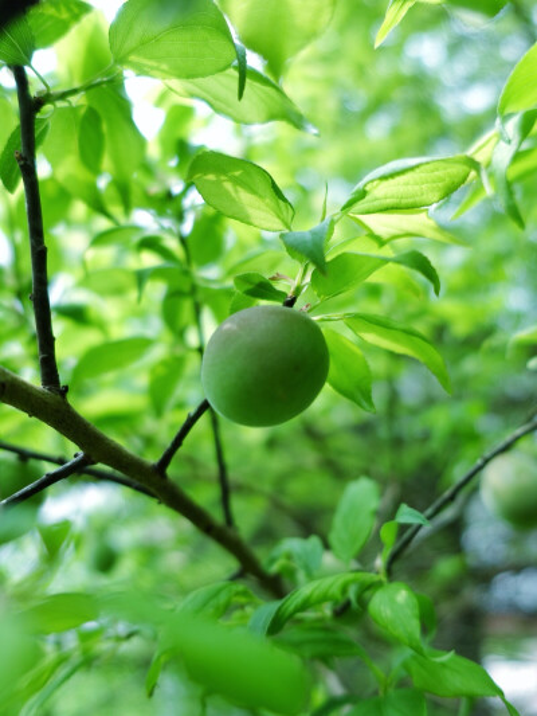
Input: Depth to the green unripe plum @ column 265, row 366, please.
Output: Maybe 29.9cm.
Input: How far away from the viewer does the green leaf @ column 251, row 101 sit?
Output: 33.8cm, roughly.
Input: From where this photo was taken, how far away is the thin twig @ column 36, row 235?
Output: It's about 30.4cm away.
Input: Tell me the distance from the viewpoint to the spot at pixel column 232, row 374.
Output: I'd say 30.5cm.
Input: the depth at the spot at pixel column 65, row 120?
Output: About 35.2cm.
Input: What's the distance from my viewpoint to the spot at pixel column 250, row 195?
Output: About 31.0cm.
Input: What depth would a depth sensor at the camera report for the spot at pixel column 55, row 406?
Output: It's about 28.9cm away.
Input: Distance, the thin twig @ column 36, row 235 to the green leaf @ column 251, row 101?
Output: It comes to 9.2cm.
